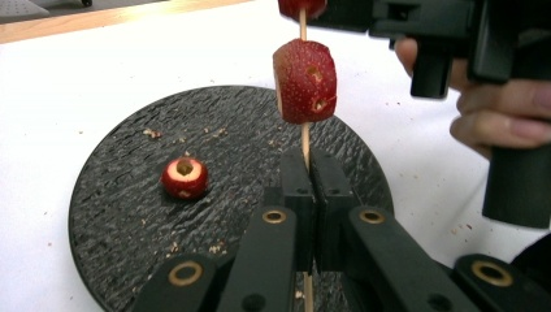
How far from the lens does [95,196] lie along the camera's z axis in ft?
0.565

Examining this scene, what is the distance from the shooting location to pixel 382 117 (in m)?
0.299

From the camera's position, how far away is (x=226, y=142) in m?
0.231

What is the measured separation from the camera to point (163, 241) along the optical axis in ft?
0.548

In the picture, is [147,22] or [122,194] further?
[147,22]

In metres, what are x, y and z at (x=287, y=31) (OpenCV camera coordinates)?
(0.017, -0.179, 0.404)

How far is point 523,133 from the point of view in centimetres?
11.6

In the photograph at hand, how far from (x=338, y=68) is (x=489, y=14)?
0.824 feet

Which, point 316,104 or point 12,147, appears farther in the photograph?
point 12,147

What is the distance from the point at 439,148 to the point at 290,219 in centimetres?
26.3

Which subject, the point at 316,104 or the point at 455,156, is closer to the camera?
the point at 316,104

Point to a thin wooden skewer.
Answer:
[306,138]

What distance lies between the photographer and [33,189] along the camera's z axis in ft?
0.628

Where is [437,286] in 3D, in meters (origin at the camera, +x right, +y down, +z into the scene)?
(0.027, 0.022, 0.047)

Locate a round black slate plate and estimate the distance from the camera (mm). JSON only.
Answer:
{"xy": [118, 148], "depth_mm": 199}

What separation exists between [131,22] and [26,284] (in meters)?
0.326

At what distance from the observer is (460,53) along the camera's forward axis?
0.145 metres

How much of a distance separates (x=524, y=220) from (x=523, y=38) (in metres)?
0.078

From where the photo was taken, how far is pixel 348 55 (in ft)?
1.253
